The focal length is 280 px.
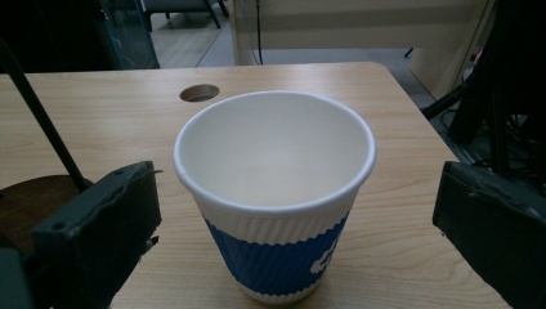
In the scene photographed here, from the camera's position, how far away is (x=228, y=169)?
0.147 metres

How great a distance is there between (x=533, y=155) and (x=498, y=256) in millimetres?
1349

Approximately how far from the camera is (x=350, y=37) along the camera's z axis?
1.416 m

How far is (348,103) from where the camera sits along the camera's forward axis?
0.318 m

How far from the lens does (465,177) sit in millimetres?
76

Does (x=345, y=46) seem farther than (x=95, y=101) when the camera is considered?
Yes

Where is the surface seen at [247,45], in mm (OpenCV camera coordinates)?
(-127, -564, 1452)

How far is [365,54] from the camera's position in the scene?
2235mm

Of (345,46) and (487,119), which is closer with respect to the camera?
(487,119)

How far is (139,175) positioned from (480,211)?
3.52 inches

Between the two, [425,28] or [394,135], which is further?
[425,28]

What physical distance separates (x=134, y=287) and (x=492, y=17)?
1.727m

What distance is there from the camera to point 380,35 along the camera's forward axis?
4.607 ft

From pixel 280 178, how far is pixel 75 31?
1473 millimetres

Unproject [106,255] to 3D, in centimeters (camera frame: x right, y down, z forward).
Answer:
(-3.7, 2.3, 6.2)

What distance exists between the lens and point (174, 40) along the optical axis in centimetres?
279.6

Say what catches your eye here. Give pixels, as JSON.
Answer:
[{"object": "paper cup", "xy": [273, 193]}]

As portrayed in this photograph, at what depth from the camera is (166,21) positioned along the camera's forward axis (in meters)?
3.421
